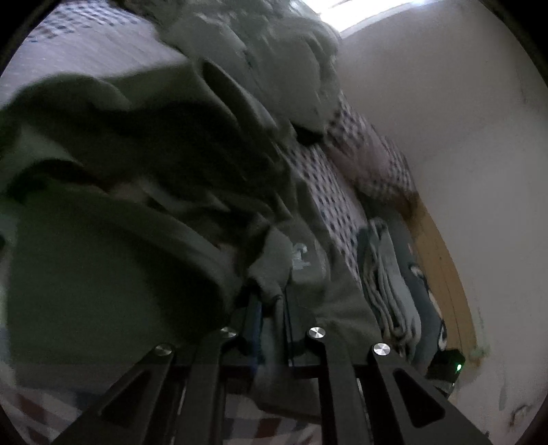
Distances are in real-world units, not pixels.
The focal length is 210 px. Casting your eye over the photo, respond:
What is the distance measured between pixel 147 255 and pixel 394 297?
54.5 centimetres

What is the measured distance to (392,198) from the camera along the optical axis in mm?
1037

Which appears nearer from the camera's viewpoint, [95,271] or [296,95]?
[95,271]

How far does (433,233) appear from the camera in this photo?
101.6 centimetres

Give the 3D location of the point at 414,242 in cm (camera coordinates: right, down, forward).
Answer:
(87.4, 3.2, 105.5)

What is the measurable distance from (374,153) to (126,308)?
41.39 inches

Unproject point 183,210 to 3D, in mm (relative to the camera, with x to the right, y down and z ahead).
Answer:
(-66, -21, 149)

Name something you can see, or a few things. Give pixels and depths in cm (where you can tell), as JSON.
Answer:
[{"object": "checked bedsheet", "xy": [329, 192]}, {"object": "dark green garment", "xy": [144, 164], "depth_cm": 12.5}, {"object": "wooden headboard", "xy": [441, 260], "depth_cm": 91.1}]

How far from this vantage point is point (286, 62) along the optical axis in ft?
1.15

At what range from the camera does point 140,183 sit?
0.13m

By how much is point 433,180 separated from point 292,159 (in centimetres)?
140.7

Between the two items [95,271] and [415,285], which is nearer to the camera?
[95,271]

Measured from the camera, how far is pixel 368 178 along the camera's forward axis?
93.7cm

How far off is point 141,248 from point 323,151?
85.8 centimetres

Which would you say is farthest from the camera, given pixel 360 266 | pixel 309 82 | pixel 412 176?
pixel 412 176

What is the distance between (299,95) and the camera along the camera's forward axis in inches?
15.80

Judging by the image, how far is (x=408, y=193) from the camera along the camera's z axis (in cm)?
100.9

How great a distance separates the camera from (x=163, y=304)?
0.11 metres
